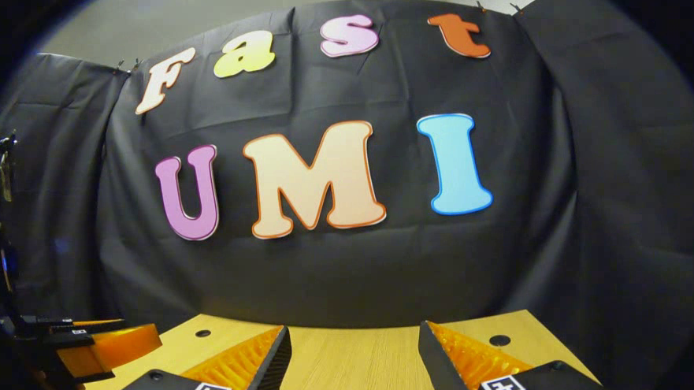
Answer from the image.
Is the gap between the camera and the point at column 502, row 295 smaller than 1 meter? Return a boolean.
True

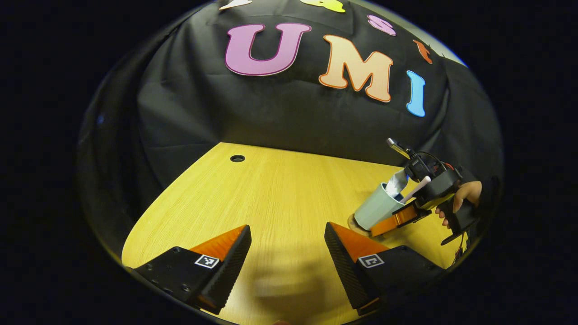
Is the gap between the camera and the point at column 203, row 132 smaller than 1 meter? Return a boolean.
True

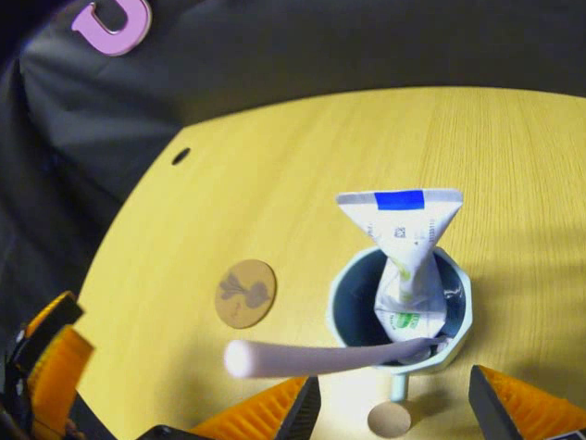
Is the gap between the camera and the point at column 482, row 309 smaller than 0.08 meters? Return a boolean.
False

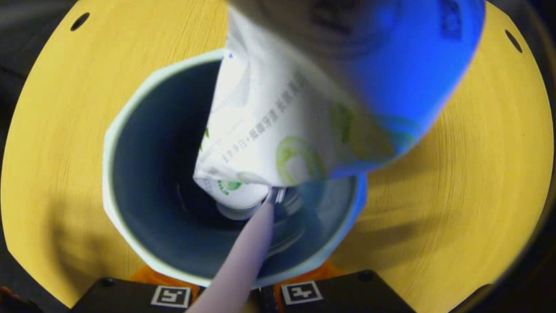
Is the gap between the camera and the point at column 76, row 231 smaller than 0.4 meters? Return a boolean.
True

